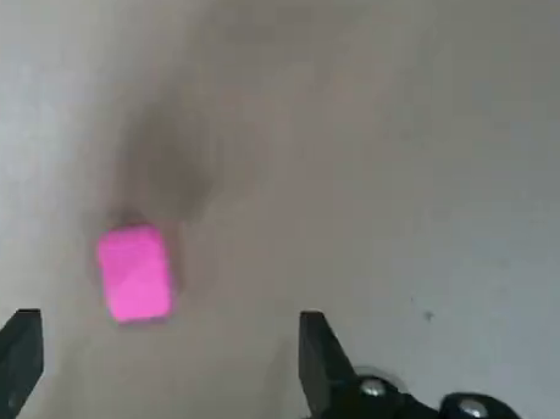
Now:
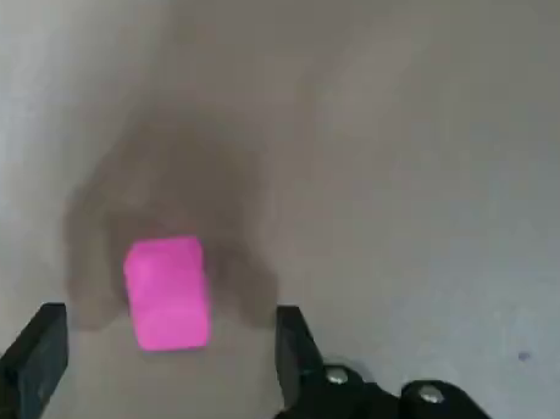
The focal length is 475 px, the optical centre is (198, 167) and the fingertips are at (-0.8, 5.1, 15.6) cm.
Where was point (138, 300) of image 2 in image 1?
[107, 279]
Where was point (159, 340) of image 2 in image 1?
[129, 313]
